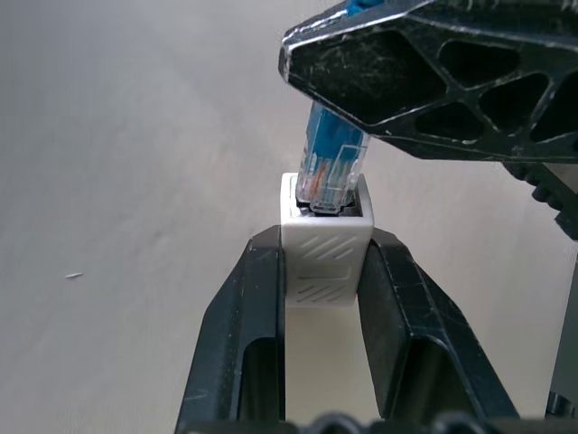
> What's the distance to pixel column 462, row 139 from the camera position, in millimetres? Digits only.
61
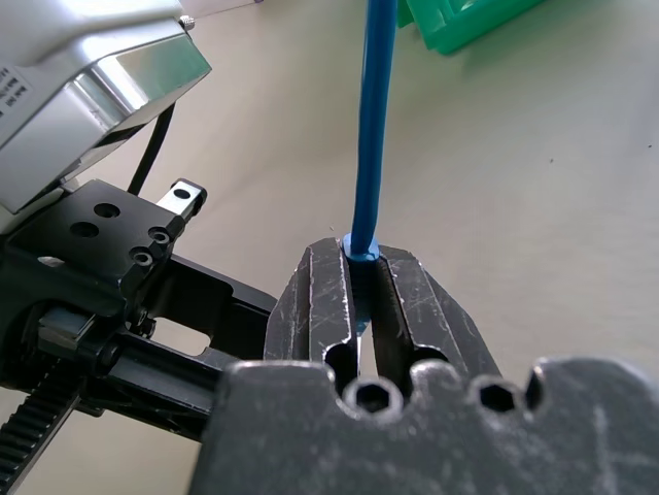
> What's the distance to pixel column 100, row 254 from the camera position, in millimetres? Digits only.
98
